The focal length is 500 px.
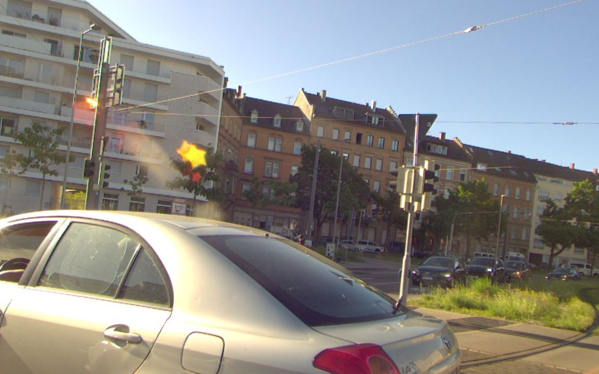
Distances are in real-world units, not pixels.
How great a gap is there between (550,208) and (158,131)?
184 feet

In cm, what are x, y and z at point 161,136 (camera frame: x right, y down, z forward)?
(-1451, -506, 5166)

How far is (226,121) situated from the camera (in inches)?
2479

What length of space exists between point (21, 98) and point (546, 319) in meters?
50.1

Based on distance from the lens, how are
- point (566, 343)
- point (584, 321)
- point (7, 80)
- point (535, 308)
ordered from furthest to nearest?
1. point (7, 80)
2. point (535, 308)
3. point (584, 321)
4. point (566, 343)

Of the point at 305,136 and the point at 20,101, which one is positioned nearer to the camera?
the point at 20,101

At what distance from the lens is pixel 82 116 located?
4900 centimetres

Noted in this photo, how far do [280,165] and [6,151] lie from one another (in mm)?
36326

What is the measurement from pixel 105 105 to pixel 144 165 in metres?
36.5

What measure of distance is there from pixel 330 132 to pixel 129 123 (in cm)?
3347

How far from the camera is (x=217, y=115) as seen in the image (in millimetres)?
57313

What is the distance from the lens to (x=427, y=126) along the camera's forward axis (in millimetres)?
11298

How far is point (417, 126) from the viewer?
1129cm

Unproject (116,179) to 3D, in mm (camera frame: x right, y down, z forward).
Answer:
(-18924, -752, 50368)

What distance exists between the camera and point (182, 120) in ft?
174

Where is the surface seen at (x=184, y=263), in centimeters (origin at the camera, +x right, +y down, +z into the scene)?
(-79, 50, 334)

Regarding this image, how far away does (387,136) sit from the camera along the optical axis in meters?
79.9

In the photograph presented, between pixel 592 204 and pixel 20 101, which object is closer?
pixel 20 101

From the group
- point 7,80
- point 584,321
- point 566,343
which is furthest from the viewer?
point 7,80

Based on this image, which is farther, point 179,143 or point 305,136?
point 305,136

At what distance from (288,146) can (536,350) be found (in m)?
66.0

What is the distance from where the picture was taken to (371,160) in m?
78.6

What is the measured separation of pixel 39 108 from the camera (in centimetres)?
4765
